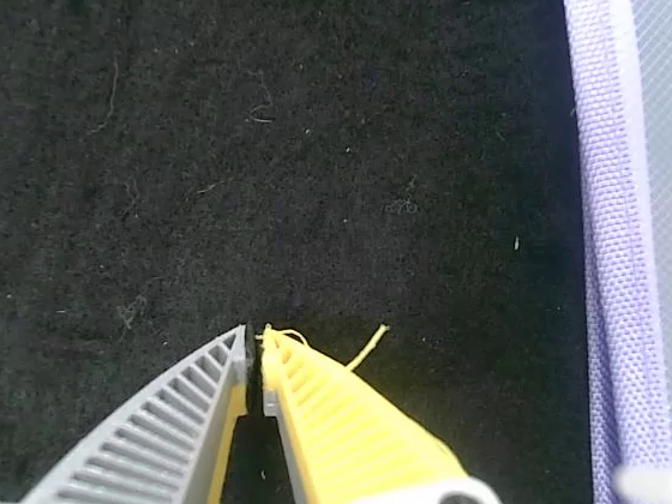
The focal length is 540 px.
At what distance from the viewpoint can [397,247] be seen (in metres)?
0.139

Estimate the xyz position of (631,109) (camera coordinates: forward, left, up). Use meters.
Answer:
(0.133, -0.070, 0.034)

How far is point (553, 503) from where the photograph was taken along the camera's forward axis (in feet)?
0.463

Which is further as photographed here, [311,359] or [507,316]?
[507,316]

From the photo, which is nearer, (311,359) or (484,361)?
(311,359)

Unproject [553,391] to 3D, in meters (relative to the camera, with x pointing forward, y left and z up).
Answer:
(0.144, -0.056, -0.036)

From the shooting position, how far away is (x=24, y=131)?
131 mm

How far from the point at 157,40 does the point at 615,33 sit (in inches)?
4.34

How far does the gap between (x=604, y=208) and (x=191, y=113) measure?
10.1 centimetres

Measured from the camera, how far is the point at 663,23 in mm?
153

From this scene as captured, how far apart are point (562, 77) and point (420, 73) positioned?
0.128 feet

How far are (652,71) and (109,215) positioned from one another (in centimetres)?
14.7

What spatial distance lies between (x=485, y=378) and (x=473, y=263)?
30mm

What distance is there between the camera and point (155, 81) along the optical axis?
13.2 cm

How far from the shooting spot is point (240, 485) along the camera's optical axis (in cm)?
13.2

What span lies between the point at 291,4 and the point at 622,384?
121 millimetres

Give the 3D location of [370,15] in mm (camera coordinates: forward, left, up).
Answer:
(139, -9, 60)

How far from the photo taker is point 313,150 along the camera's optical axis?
135 millimetres

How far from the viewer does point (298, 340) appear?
135 millimetres

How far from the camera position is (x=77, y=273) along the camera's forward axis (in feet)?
0.418
